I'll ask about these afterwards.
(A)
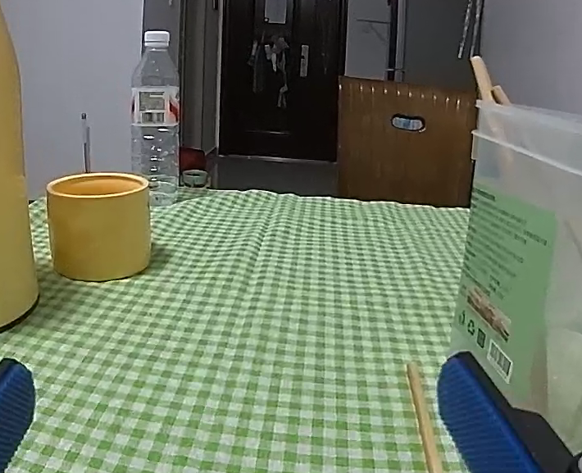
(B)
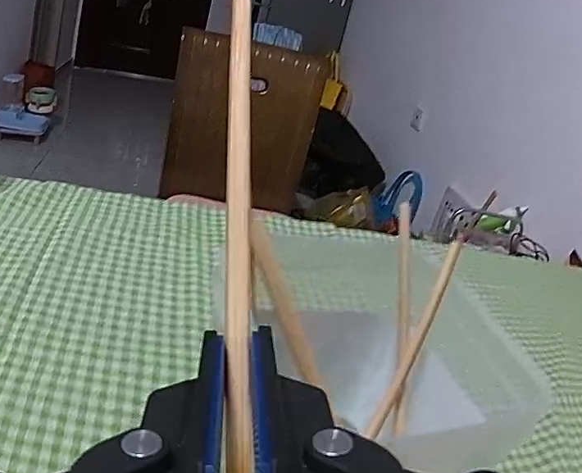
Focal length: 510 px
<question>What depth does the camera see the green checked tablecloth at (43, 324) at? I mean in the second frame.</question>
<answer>40 cm.</answer>
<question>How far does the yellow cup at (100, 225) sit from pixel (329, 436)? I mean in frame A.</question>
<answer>26 cm.</answer>
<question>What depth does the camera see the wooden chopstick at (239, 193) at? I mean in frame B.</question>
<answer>15 cm.</answer>
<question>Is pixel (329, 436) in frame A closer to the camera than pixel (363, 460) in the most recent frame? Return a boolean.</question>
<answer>False</answer>
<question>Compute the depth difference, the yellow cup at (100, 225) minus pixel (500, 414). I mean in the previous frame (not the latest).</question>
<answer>31 cm.</answer>
